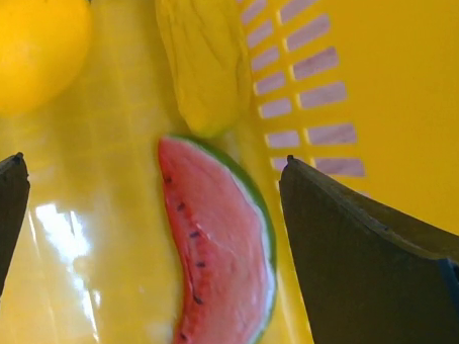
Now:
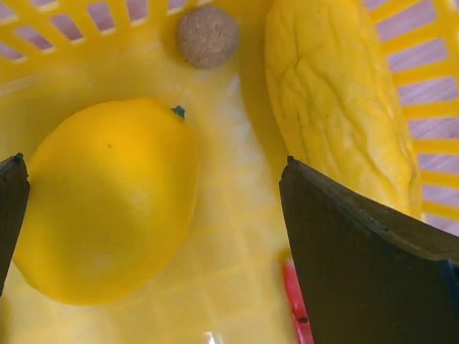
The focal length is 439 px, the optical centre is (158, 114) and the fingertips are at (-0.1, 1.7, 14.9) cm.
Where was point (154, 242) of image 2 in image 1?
[51, 69]
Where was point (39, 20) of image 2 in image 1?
out of view
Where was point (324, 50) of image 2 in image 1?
out of view
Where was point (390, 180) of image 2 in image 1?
[223, 59]
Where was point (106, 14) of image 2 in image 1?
out of view
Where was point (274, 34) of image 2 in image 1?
out of view
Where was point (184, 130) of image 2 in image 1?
[89, 12]
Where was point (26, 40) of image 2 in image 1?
out of view
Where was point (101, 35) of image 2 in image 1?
out of view
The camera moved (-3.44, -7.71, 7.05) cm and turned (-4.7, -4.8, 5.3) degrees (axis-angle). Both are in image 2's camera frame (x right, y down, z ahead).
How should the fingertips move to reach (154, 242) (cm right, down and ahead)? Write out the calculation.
Same point in image 1: (51, 69)
Lens distortion: small
Corrected for the turn = (51, 69) rotated by (4.7, 4.8, -5.3) degrees = (83, 42)
Parallax in y = 42 - 242 = -200 px
Pixels from centre = 42 - 114 = -72 px
Depth = (focal length * move down - pixels from centre * move ahead) / parallax = (439 * (-7.71) - (-72) * 7.05) / (-200) = (-3384.69 - (-507.6)) / (-200) = -2877.09 / (-200) = 14.4 cm
Right of the camera = (x - centre x) * depth / focal length = (154 - 158) * 14.4 / 439 = -0.1 cm
Down from the camera = (y - centre y) * depth / focal length = (242 - 114) * 14.4 / 439 = 4.2 cm
From the fingertips = (right, down, depth) - fingertips = (-0.1, 4.2, 14.4) - (-0.1, 1.7, 14.9) = (0.0, 2.5, -0.5) cm
Would the fingertips close on that exact spot? maybe
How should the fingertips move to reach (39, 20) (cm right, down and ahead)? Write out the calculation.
Same point in image 1: out of view, so can't triangulate
Estimated depth: about 14.8 cm
Right of the camera = (x - centre x) * depth / focal length = (39 - 158) * 14.8 / 439 = -4.0 cm
Down from the camera = (y - centre y) * depth / focal length = (20 - 114) * 14.8 / 439 = -3.2 cm
From the fingertips = (right, down, depth) - fingertips = (-4.0, -3.2, 14.8) - (-0.1, 1.7, 14.9) = (-3.9, -4.9, -0.1) cm
Would the fingertips close on that exact spot? no
